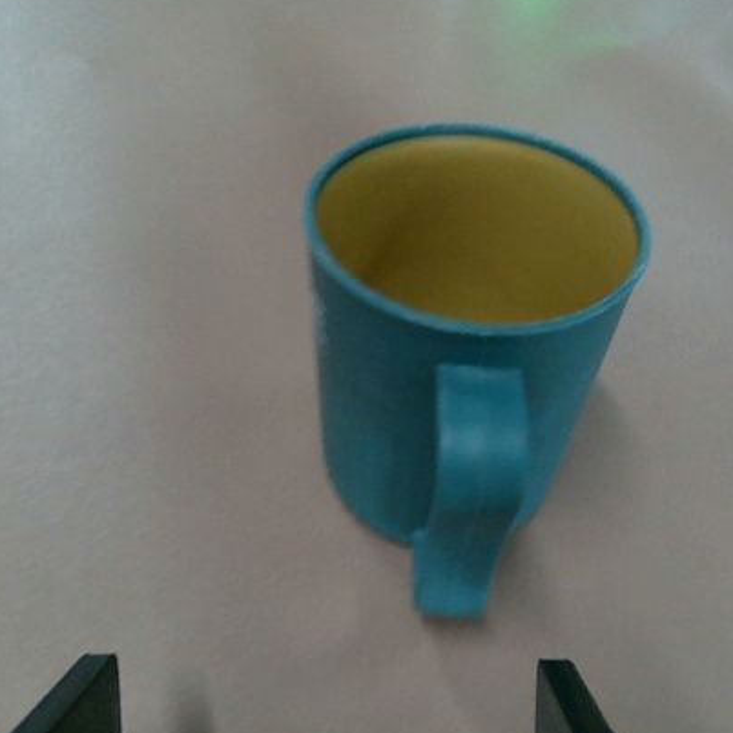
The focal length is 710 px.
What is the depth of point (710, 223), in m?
0.332
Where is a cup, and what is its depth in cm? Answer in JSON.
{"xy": [482, 254], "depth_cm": 20.9}
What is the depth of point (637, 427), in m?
0.247
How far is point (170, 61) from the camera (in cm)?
42.1
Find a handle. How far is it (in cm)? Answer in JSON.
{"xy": [482, 409], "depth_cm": 14.1}
